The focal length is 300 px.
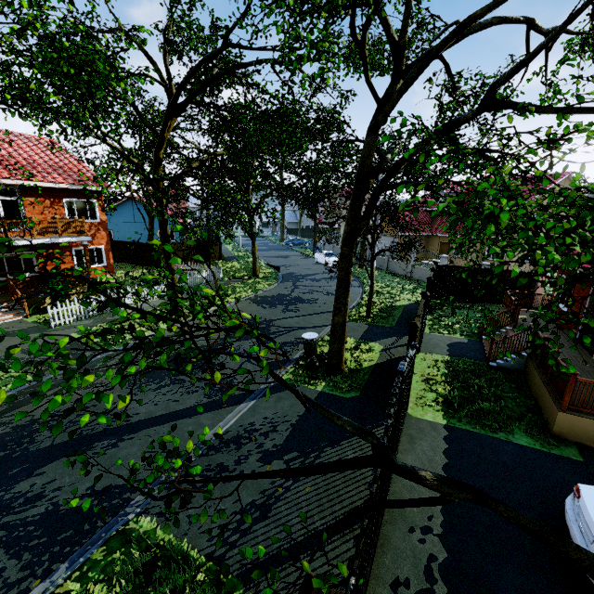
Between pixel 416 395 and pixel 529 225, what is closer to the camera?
pixel 529 225

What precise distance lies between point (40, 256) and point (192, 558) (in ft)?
64.4

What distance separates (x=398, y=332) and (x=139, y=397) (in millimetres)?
11148

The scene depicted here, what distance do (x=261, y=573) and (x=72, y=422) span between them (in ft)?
29.8

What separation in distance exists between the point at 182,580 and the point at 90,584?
4.49 ft

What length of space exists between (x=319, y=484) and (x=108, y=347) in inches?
416

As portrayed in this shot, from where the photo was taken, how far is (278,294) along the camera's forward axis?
68.9 feet

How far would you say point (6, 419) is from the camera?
8062 mm

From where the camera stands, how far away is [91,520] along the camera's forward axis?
554cm

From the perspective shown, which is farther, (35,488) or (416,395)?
(416,395)

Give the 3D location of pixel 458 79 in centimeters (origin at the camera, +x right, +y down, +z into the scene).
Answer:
(520, -698, 953)

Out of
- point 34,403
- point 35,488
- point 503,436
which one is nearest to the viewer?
point 34,403

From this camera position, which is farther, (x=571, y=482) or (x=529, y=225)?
(x=571, y=482)

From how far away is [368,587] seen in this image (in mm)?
4508

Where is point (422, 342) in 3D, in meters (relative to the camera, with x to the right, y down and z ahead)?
(5.65, 2.02, 13.34)

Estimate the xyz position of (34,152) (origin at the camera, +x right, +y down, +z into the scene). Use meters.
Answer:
(-16.37, -9.01, 18.55)

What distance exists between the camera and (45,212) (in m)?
17.4

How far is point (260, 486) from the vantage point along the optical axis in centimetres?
617

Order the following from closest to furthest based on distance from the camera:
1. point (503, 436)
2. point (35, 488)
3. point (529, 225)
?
point (529, 225) < point (35, 488) < point (503, 436)

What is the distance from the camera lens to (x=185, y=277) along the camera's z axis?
5.46 feet

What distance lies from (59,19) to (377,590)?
35.3ft

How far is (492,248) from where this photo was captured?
164 cm

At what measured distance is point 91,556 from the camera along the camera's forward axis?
4961mm
